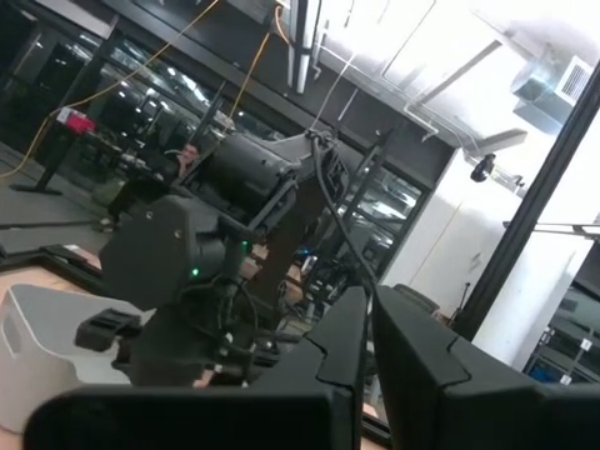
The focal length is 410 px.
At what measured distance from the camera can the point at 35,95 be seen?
447.0cm

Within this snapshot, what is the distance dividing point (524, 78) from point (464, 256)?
243.7 centimetres

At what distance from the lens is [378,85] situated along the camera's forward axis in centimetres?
455.3

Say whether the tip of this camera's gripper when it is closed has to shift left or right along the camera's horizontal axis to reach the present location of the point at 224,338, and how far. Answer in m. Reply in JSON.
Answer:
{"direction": "left", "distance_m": 0.080}

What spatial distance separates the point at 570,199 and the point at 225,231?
12.609 feet

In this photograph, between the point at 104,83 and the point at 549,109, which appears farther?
the point at 104,83

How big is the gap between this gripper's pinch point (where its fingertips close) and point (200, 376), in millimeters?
245

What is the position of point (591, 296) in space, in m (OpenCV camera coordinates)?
(3.378, 0.833, 4.375)

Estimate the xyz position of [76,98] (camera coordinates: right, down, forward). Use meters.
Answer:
(-2.351, -1.344, 4.498)

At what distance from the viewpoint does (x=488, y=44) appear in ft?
10.154

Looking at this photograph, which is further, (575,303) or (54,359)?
(575,303)

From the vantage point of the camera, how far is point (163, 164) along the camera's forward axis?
4.384 m

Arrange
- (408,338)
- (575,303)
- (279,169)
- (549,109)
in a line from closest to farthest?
(408,338), (279,169), (549,109), (575,303)

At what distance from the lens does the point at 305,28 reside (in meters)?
3.616

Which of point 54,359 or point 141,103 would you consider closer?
point 54,359

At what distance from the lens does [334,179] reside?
0.541 m

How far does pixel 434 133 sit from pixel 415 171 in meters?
0.499

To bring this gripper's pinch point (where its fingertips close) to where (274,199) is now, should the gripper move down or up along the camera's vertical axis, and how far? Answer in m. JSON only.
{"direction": "up", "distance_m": 0.042}

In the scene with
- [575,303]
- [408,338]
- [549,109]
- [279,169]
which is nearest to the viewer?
[408,338]

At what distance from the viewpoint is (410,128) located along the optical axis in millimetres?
4816

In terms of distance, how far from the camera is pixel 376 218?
4.794 m

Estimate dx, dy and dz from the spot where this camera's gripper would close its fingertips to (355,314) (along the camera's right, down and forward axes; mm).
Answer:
(-8, -1, -22)

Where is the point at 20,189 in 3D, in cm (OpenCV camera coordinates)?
(-266.9, -34.1, 411.0)

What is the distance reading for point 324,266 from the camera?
277.2 cm

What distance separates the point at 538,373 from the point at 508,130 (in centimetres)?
269.5

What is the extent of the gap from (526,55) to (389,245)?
252.2cm

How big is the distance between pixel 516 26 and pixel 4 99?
16.098 feet
